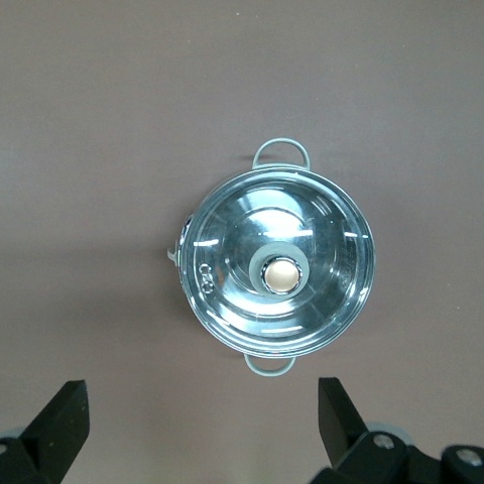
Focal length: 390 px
> Would the gripper still be short of the pot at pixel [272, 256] after advancing 10 cm in the direction it points?
yes
> Determine if the pot is positioned left of the end effector.
no
> tell me up or down in the wrist image to point at the pot
up
